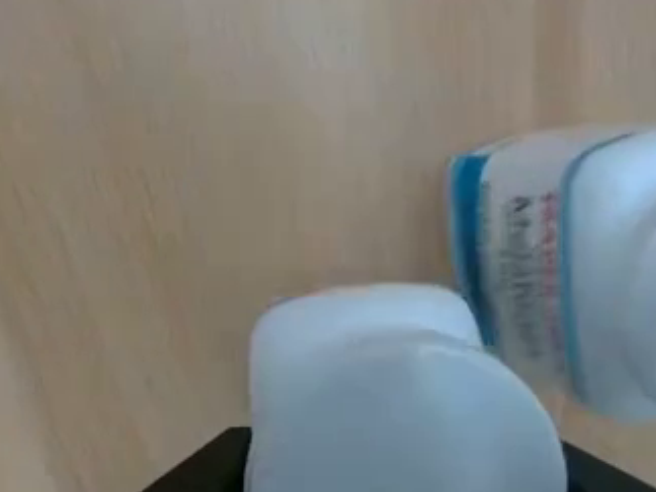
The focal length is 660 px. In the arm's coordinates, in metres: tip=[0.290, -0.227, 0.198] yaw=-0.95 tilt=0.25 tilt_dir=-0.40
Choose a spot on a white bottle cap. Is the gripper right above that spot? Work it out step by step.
White bottle cap: at (407, 470)
Where the gripper would land: (373, 454)
Error right in the image: about -0.006 m (measured in the arm's xy plane; from this camera angle, the point appears right of the landing spot)
Error up in the image: about 0.012 m (measured in the arm's xy plane; from this camera angle, the point appears below the landing spot)
Image right, in the arm's axes = (cos(yaw), sin(yaw)) = (cos(-0.95), sin(-0.95)) = (0.582, -0.813)
Image up, in the arm's axes = (-sin(yaw), cos(yaw)) = (0.813, 0.582)
Move = error right * image right + error up * image up = -0.006 * (0.582, -0.813) + 0.012 * (0.813, 0.582) = (0.006, 0.012) m
Goal = tip + move = (0.290, -0.227) + (0.006, 0.012) = (0.296, -0.215) m
Length of the move = sqrt(0.006^2 + 0.012^2) = 0.013 m
Lined up (within 0.02 m)? 0.013 < 0.02, so yes
